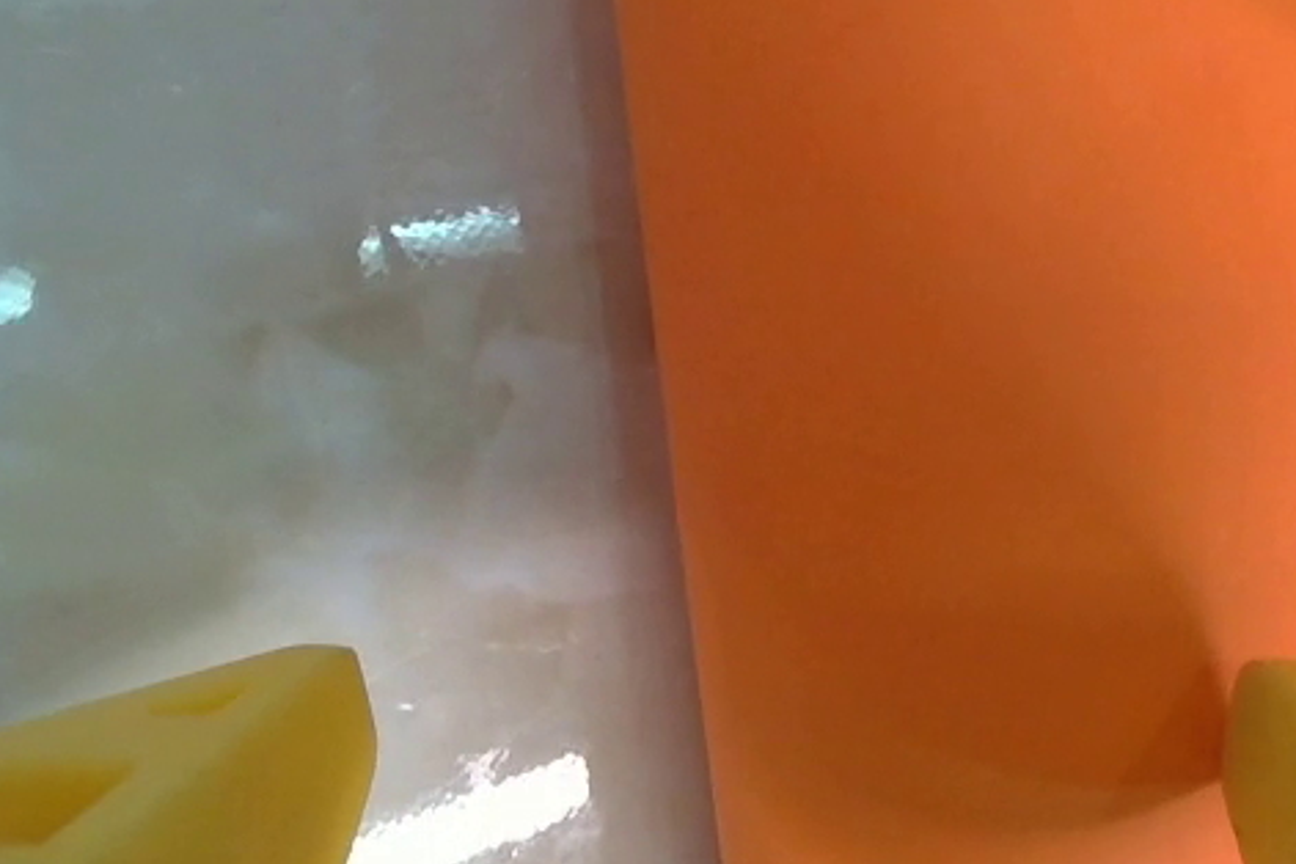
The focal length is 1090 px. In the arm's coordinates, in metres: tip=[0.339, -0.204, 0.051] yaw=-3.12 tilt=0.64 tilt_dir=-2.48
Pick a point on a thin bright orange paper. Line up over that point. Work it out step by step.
Thin bright orange paper: at (1099, 315)
Going straight down, the gripper lands at: (774, 687)
Gap right in the image: about 0.020 m
Gap up in the image: about 0.035 m
Image right, in the arm's axes = (cos(yaw), sin(yaw)) = (cos(-3.12), sin(-3.12)) = (-1.000, -0.022)
Image up, in the arm's axes = (-sin(yaw), cos(yaw)) = (0.022, -1.000)
Move = gap right * image right + gap up * image up = 0.020 * (-1.000, -0.022) + 0.035 * (0.022, -1.000) = (-0.019, -0.035) m
Target = tip + move = (0.339, -0.204) + (-0.019, -0.035) = (0.320, -0.239) m
Length of the move = sqrt((-0.019)^2 + (-0.035)^2) = 0.040 m
Lined up before moving (within 0.02 m)? 0.040 >= 0.02, so no
